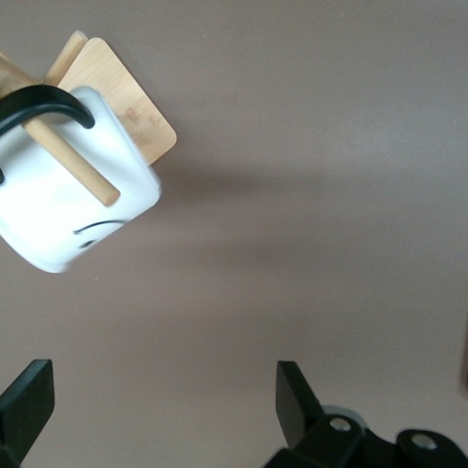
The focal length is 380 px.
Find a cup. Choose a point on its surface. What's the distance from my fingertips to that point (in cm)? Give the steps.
Where the fingertips would meet: at (165, 381), depth: about 16.4 cm
Cup: at (40, 209), depth: about 20.5 cm
Forward = object depth - fingertip depth = 20.5 - 16.4 = 4.1 cm
Right of the fingertips: about -7.0 cm
Down from the fingertips: about -7.8 cm
Total distance = sqrt(forward^2 + right^2 + down^2) = sqrt(4.1^2 + (-7.0)^2 + (-7.8)^2) = 11.3 cm
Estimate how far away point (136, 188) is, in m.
0.217
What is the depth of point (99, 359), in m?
0.545
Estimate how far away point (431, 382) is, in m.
0.589
